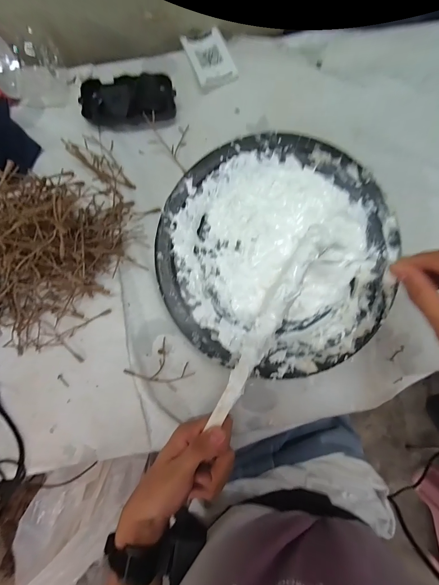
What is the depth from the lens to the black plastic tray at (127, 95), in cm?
34.4
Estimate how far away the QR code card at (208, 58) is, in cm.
35.6
